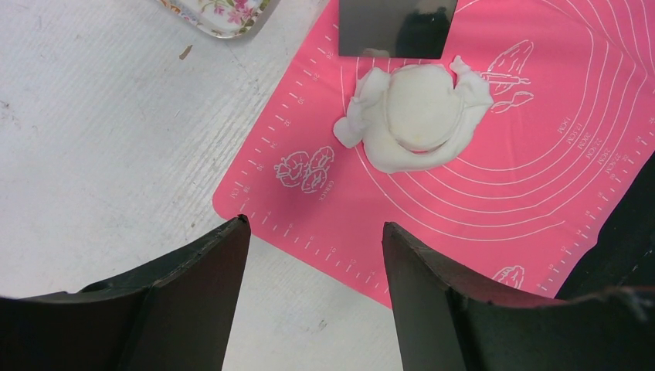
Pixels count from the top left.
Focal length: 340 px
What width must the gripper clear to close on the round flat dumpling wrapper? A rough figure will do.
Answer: That'd be about 6 cm.
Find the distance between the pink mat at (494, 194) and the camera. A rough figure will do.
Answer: 28 cm from the camera.
